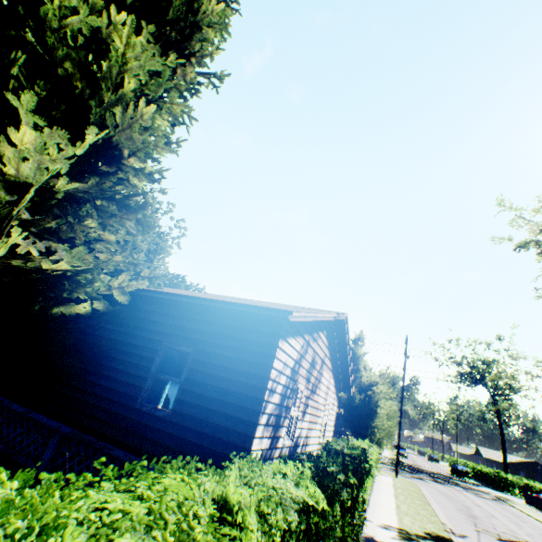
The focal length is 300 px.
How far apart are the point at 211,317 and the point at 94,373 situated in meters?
3.53

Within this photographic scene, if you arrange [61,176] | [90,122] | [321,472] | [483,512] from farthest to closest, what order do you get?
1. [483,512]
2. [90,122]
3. [61,176]
4. [321,472]

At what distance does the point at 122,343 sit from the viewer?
8.24 metres

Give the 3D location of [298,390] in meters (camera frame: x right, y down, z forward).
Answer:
(0.87, 3.68, 9.13)

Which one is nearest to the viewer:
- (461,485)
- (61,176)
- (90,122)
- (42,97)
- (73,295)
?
(73,295)

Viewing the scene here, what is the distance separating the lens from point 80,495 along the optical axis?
2205mm

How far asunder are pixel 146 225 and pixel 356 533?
9.03 meters

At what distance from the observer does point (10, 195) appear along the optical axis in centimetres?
657

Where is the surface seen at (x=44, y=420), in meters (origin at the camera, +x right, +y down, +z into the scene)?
(-5.77, 3.80, 7.77)

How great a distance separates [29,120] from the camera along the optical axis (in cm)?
536

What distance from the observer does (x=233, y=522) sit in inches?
110

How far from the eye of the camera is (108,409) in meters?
7.42

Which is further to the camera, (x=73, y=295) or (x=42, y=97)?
(x=42, y=97)

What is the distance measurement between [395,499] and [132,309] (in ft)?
53.2

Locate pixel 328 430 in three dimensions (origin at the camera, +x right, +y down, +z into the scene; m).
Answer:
(2.63, 7.25, 13.47)

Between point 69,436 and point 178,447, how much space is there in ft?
10.5

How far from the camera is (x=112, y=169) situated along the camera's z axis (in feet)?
27.5

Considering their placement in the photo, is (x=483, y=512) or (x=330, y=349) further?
(x=483, y=512)

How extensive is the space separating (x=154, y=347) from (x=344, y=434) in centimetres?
5108

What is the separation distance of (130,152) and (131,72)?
1912 mm

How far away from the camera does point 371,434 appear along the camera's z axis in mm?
18327

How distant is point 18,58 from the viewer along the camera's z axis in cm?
619

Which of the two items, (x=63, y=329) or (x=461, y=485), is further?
(x=461, y=485)
